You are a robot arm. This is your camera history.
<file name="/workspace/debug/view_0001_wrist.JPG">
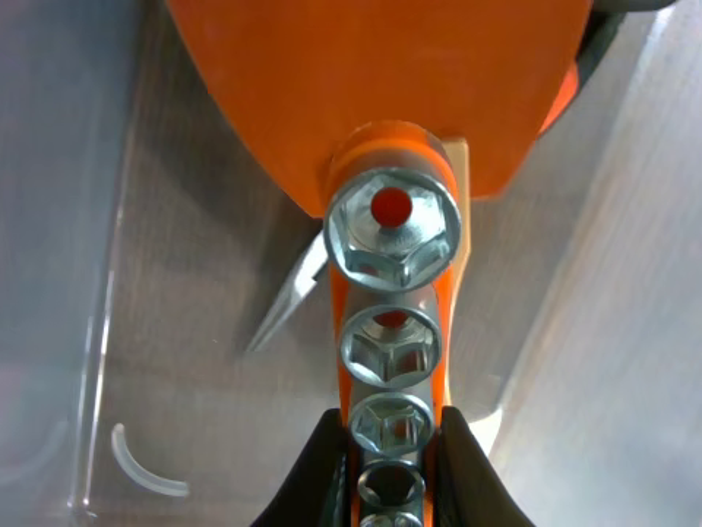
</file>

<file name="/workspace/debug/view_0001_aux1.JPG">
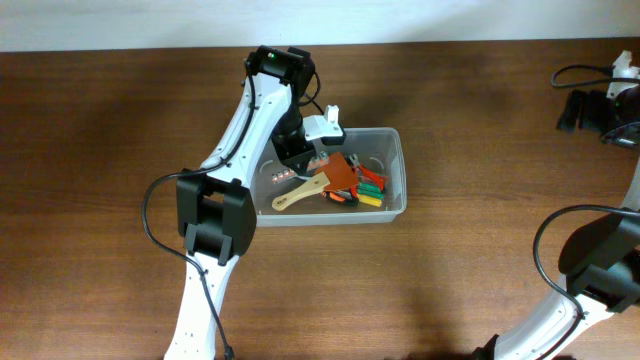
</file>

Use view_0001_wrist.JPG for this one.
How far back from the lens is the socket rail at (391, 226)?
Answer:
The distance from the camera to the socket rail at (391, 226) comes out to 0.060 m.
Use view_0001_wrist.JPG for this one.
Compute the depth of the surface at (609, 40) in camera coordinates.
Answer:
From the look of it, the surface at (609, 40) is 0.132 m from the camera.
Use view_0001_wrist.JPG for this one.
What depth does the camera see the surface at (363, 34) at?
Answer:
From where the picture was taken, the surface at (363, 34) is about 0.110 m away.
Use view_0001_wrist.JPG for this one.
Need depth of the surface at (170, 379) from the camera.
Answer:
In camera coordinates, the surface at (170, 379) has a depth of 0.170 m.
